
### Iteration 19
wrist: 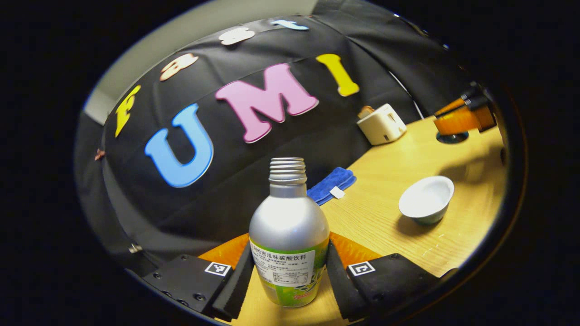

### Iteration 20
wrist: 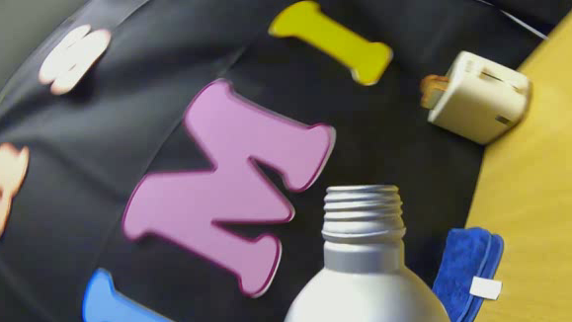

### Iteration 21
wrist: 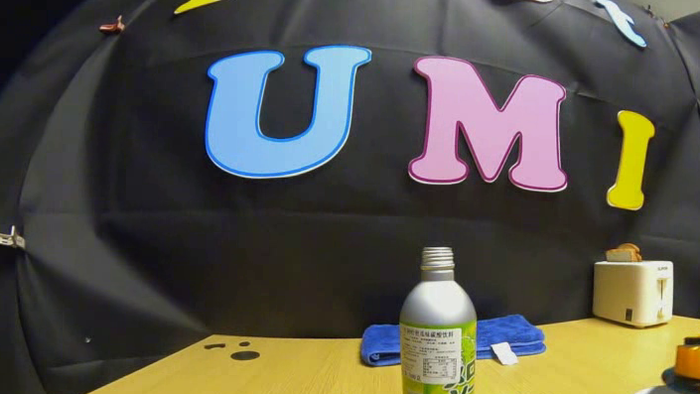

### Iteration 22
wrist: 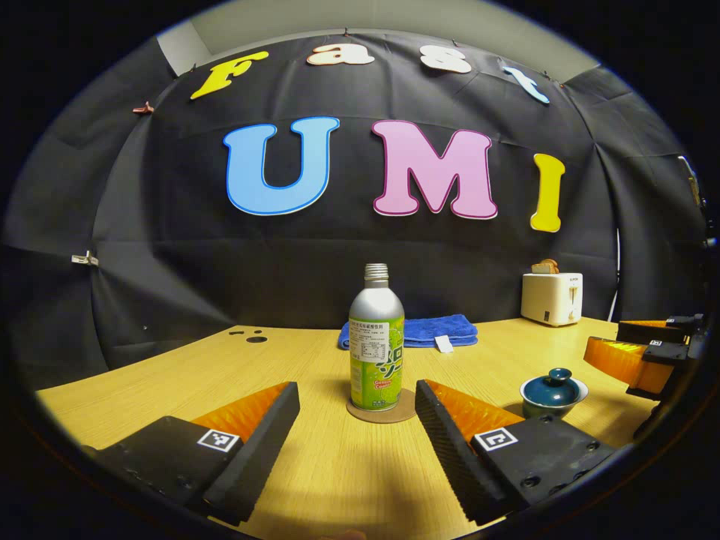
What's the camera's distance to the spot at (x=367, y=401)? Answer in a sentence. It's about 25.4 cm away.
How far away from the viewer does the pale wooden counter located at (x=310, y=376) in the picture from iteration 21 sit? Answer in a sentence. The pale wooden counter located at (x=310, y=376) in the picture from iteration 21 sits about 41.4 cm away.
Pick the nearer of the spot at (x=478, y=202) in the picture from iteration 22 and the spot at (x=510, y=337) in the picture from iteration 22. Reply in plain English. The spot at (x=510, y=337) in the picture from iteration 22, I think.
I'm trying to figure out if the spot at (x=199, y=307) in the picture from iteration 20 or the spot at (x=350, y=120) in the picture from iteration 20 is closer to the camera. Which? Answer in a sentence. That's the spot at (x=199, y=307) in the picture from iteration 20.
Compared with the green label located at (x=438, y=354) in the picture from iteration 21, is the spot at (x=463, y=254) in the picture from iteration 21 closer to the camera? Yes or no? no
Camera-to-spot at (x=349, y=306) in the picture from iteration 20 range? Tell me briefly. Close to 8.0 cm.
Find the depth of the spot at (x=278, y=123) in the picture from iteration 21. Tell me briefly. About 62.8 cm.
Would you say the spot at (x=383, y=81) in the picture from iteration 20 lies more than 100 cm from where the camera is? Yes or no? no
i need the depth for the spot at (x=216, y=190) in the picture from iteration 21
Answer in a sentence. The depth is 62.8 cm.
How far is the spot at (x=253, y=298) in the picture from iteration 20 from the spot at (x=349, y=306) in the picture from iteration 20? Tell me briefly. Roughly 44.1 cm in a straight line.
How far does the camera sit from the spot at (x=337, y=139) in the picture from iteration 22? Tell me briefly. About 58.1 cm.
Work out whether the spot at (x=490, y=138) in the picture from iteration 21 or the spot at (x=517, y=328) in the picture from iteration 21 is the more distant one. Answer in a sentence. The spot at (x=490, y=138) in the picture from iteration 21 is more distant.
